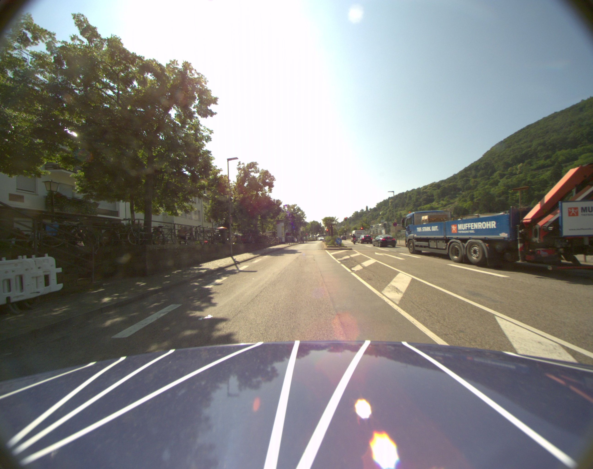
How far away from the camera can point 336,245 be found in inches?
881

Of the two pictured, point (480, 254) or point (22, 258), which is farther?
point (480, 254)

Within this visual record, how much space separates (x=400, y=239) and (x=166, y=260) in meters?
36.9

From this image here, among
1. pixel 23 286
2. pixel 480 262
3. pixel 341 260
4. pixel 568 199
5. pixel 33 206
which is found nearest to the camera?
pixel 23 286

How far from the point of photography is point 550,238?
6105 millimetres

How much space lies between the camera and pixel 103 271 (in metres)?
7.83

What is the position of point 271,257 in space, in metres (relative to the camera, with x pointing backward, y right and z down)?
(-15.47, -1.92, 1.55)

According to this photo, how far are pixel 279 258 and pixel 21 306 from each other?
1168 cm

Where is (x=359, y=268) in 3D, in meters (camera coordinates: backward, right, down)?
(-9.70, 2.89, 1.50)

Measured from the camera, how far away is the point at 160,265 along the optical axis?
8656 millimetres

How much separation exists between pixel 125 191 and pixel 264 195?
14.9 metres

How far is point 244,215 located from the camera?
23.1m

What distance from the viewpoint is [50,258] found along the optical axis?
632cm

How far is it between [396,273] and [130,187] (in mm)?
13984

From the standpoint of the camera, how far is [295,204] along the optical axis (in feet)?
158

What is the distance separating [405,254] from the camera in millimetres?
16091

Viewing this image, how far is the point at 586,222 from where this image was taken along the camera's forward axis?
18.8 ft

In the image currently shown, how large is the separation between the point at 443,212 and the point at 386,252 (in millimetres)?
5130

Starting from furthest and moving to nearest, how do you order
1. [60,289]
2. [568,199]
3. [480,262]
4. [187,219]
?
1. [187,219]
2. [480,262]
3. [568,199]
4. [60,289]

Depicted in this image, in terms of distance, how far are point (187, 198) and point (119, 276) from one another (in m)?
5.09

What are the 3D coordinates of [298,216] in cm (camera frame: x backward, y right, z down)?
(-4613, 23, -448)

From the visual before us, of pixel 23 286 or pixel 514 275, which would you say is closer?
pixel 23 286
